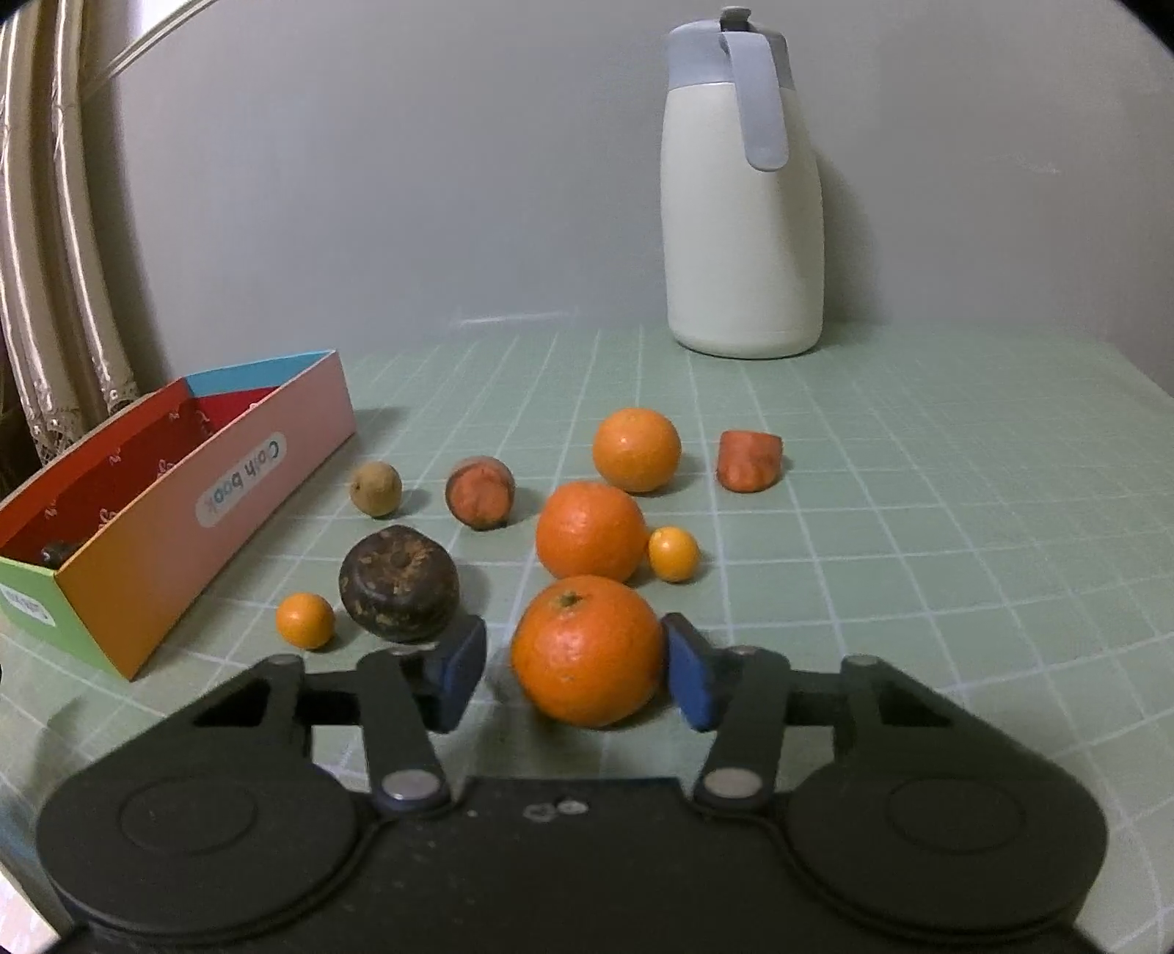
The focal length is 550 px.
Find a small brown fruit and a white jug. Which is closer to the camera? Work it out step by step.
Small brown fruit: at (376, 489), depth ~ 24.0 cm
White jug: at (742, 213), depth ~ 32.5 cm
Compare the depths: 24.0 < 32.5
Answer: small brown fruit
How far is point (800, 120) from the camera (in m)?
0.301
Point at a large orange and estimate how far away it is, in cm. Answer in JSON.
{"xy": [588, 650], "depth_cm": 12.9}
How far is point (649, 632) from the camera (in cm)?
13.5
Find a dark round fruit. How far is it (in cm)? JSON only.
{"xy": [398, 584], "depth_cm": 17.3}
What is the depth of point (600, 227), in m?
0.473
